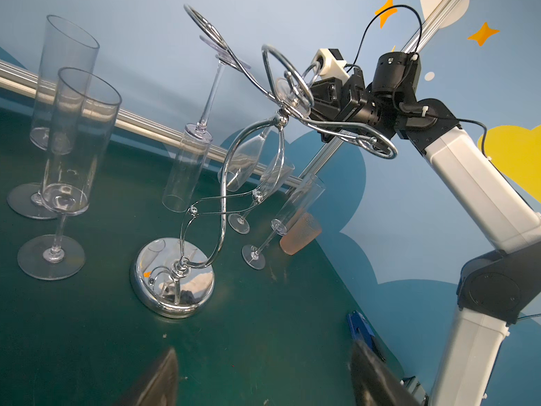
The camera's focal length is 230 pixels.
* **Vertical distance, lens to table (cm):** 35.1
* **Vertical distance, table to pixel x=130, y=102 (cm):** 8.4
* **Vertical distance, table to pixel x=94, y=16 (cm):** 19.9
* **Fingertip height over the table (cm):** 27.2
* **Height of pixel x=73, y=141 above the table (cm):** 19.1
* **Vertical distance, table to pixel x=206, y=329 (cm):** 0.0
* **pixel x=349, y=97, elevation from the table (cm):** 36.9
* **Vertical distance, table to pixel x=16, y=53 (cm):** 9.0
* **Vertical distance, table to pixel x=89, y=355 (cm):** 0.0
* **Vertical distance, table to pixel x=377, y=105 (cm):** 39.2
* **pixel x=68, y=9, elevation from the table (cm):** 19.0
